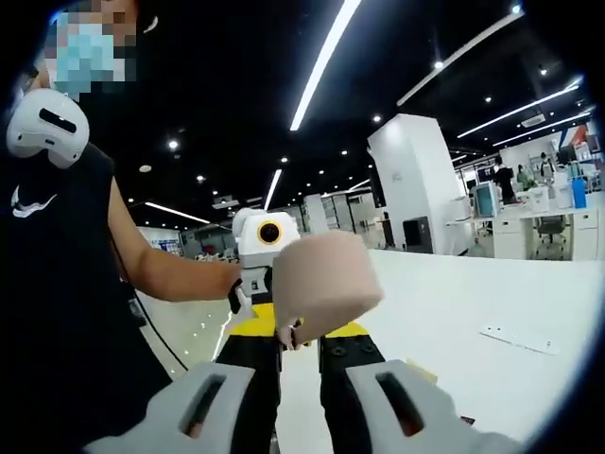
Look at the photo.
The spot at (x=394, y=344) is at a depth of 0.47m.
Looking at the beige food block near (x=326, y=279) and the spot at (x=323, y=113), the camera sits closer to the beige food block near (x=326, y=279).
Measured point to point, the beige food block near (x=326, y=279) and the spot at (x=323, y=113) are 3.24m apart.
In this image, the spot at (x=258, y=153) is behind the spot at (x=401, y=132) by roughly 1.10m.
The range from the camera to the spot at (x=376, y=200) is 3.75m.
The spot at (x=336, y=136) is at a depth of 3.51m.
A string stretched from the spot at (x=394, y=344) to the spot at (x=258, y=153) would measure 3.88m.
